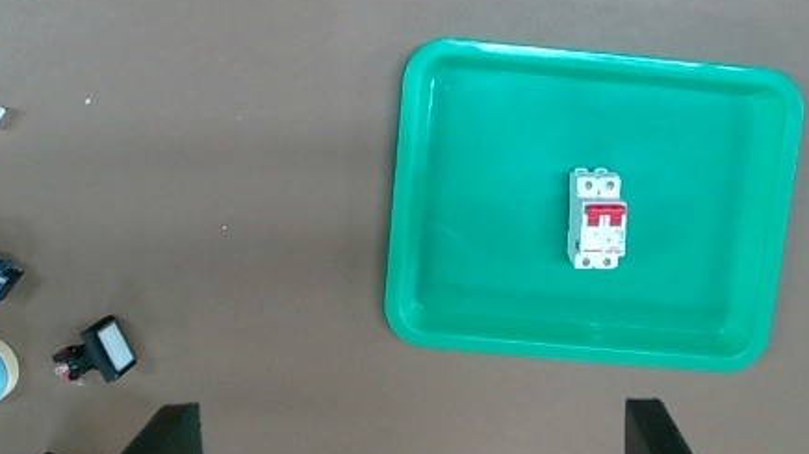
The tray is approximately 13.2 inches in width.
By my estimate, the tray is 25.1 inches from the camera.
